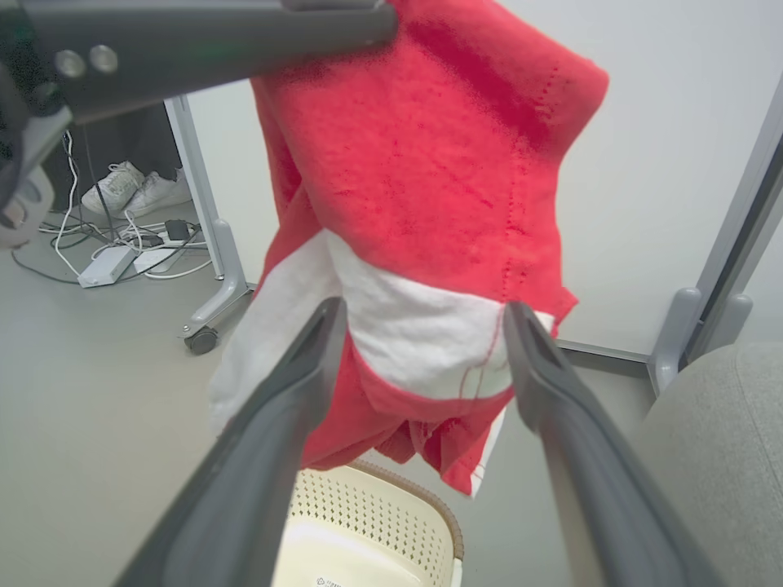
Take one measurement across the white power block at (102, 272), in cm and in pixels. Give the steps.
Real size: about 17.1 cm
Opposite edges: (89, 287), (127, 246)
Size in the image = sqrt((127 - 89)^2 + (287 - 246)^2) = 56 px
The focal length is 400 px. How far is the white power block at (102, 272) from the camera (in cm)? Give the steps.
Distance from the camera = focal length * real size / size in the image = 400 * 17.1 / 56 = 122.1 cm
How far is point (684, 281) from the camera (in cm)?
68.0
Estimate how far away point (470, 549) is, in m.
0.560
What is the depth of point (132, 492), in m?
0.620
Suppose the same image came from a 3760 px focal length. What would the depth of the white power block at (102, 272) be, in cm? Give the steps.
Distance from the camera = focal length * real size / size in the image = 3760 * 17.1 / 56 = 1148.1 cm
